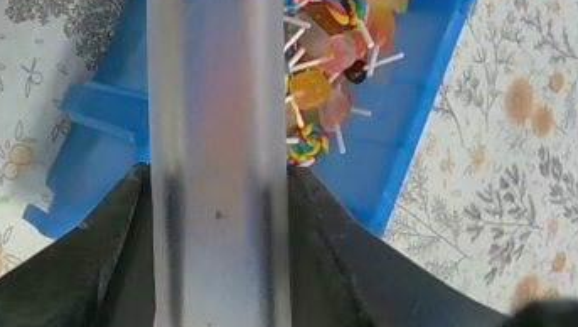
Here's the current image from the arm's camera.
depth to the surface at [560, 171]:
701 mm
range to the surface at [203, 139]:
126 mm
distance from camera to the surface at [358, 285]:
86 mm
nearest to cam (the surface at [219, 214]|the surface at [26, 5]):
the surface at [219, 214]
depth reading for the surface at [98, 112]:
338 mm
